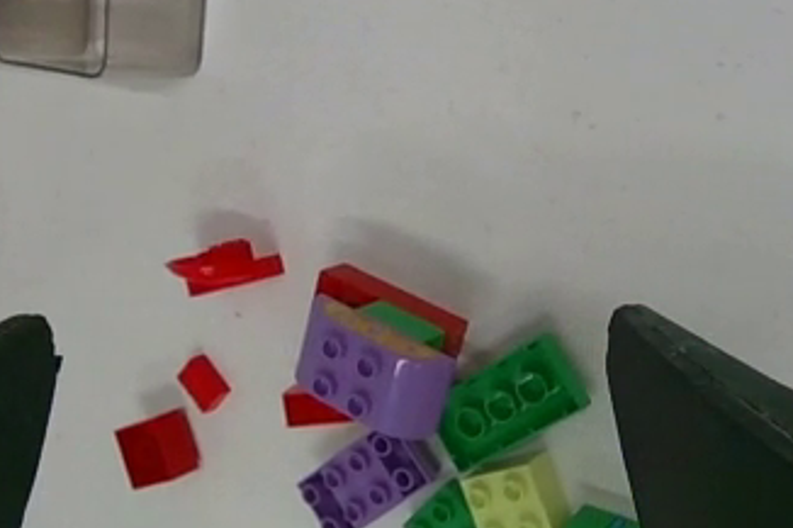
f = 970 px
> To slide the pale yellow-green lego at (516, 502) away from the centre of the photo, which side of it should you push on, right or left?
Left.
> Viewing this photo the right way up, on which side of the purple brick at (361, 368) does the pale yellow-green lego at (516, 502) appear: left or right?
Right.
